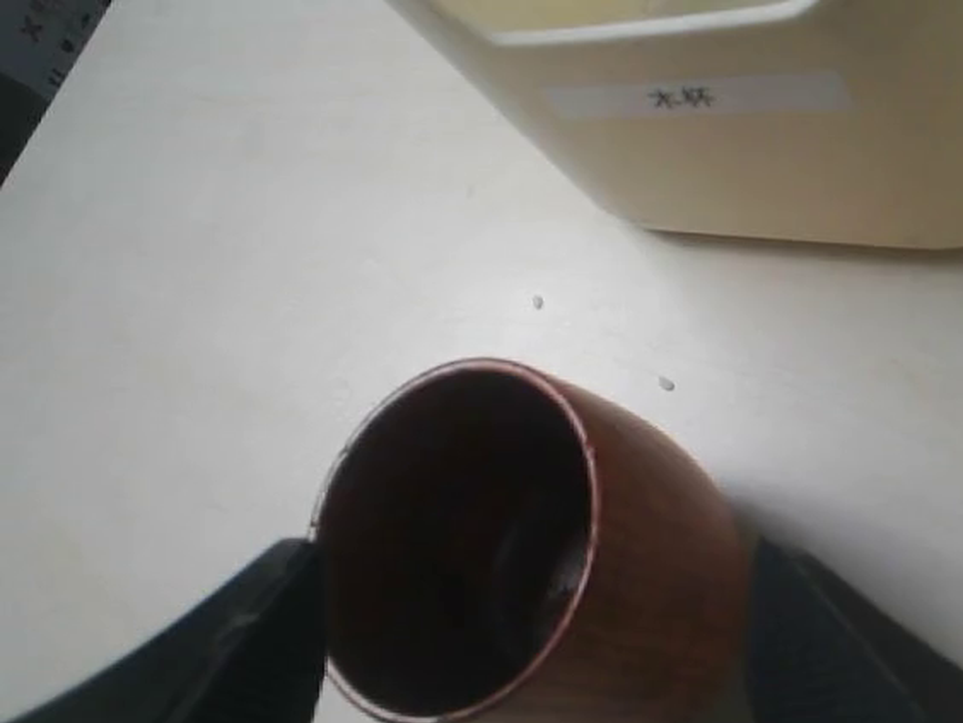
how much further forward from the jaw tips to the wooden cup
(Unit: cm) 7.8 centimetres
